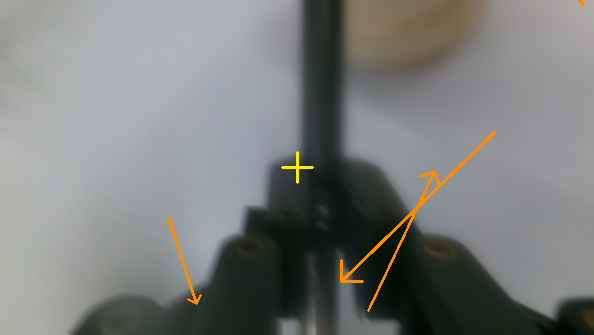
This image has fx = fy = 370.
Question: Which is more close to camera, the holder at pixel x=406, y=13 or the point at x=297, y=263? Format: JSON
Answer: {"result": "point at x=297, y=263"}

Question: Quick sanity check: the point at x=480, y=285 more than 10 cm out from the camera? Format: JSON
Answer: {"result": false}

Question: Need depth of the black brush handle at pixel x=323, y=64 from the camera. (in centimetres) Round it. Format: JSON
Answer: {"result_cm": 9}

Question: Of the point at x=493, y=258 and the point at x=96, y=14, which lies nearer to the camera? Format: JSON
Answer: {"result": "point at x=493, y=258"}

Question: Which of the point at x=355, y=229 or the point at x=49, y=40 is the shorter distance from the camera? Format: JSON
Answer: {"result": "point at x=355, y=229"}

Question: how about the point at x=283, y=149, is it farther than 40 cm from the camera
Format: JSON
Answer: {"result": false}

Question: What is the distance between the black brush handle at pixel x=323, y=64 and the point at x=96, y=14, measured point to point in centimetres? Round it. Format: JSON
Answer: {"result_cm": 28}

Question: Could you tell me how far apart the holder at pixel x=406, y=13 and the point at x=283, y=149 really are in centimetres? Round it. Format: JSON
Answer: {"result_cm": 9}

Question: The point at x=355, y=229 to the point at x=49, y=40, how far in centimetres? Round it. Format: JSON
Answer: {"result_cm": 33}

